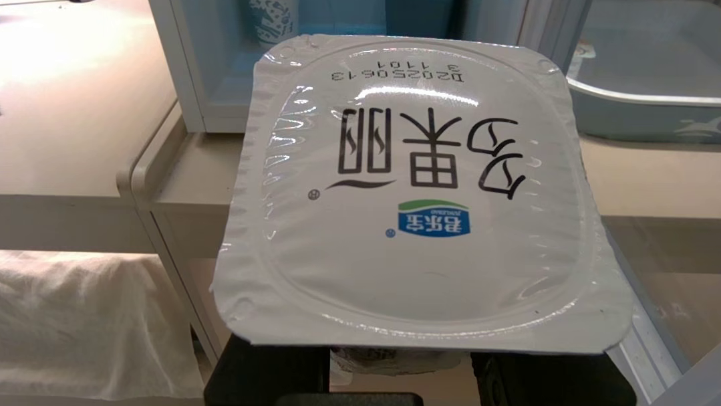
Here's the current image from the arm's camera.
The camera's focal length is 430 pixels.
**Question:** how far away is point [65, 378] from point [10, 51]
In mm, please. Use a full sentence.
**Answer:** The actual distance between point [10, 51] and point [65, 378] is close to 581 millimetres.

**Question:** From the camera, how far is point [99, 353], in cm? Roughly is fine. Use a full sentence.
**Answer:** The distance between the lens and point [99, 353] is 79 centimetres.

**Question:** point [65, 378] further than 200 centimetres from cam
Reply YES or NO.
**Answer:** NO

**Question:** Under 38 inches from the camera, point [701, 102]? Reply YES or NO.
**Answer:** YES

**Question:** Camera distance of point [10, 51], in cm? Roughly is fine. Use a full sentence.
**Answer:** Point [10, 51] sits 70 centimetres from the camera.

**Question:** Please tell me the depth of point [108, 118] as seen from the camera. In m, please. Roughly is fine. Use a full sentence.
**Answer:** The camera is separated from point [108, 118] by 0.55 metres.

